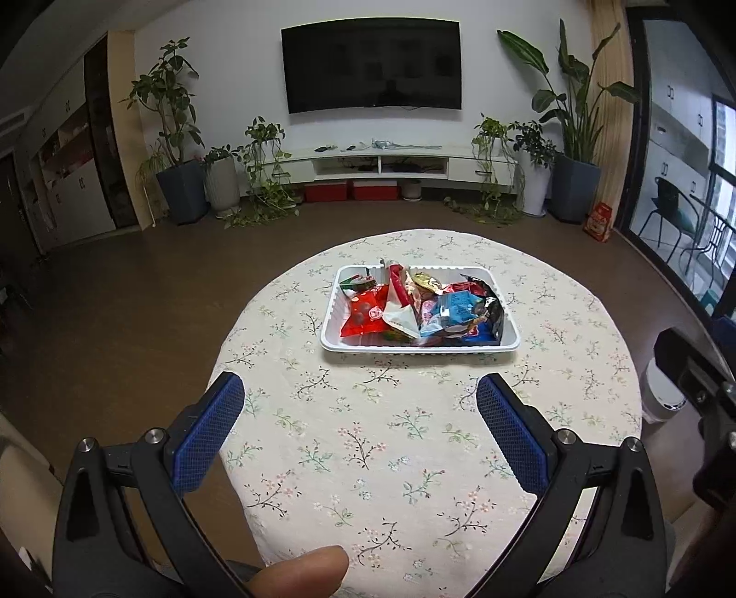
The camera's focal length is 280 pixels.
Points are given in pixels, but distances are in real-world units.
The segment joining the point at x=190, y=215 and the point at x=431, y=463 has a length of 2733mm.
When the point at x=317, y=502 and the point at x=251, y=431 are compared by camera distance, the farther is the point at x=251, y=431.
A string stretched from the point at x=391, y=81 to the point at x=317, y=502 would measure 2353mm.
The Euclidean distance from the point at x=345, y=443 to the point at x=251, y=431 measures 117mm.
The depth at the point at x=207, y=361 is 1099mm.
